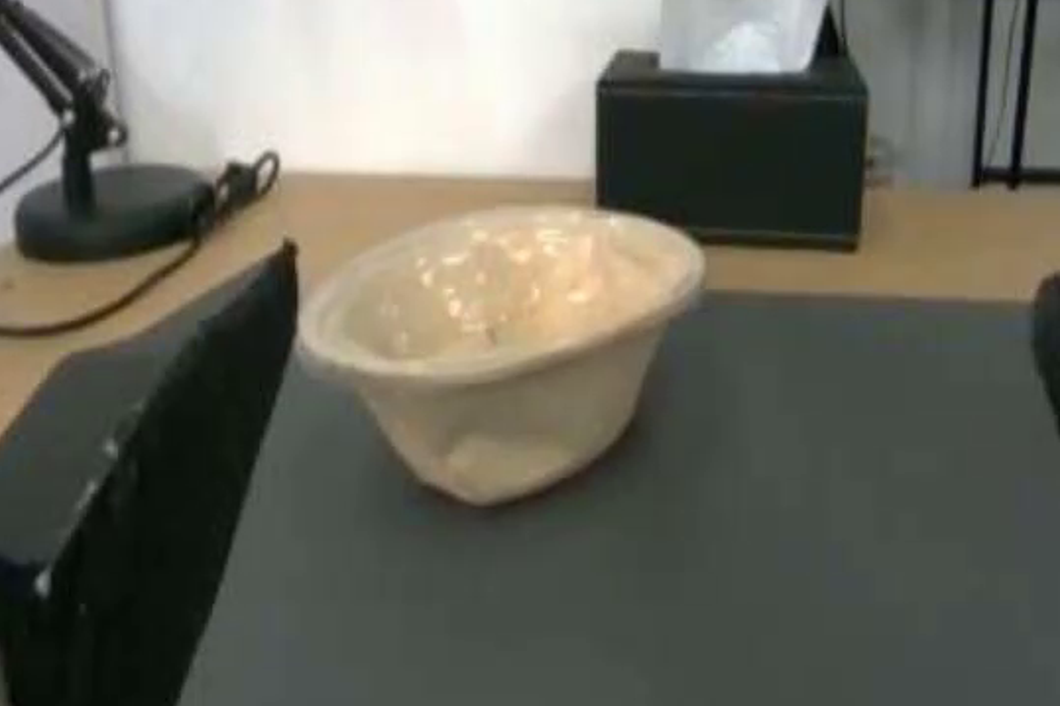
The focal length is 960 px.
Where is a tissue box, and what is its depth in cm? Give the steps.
Pixel: (744, 160)
Edges: (597, 145), (864, 155)
Span in pixels = √((864 − 597)² + (155 − 145)²) = 267 px
Real span ≈ 19.8 cm
Distance = focal length × real span ÷ span in pixels = 960 × 19.8 ÷ 267 = 71.2 cm
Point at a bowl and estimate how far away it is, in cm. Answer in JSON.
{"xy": [581, 282], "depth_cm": 53.4}
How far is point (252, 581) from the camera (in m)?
0.412
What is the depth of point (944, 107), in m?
2.932
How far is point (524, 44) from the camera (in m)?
0.879
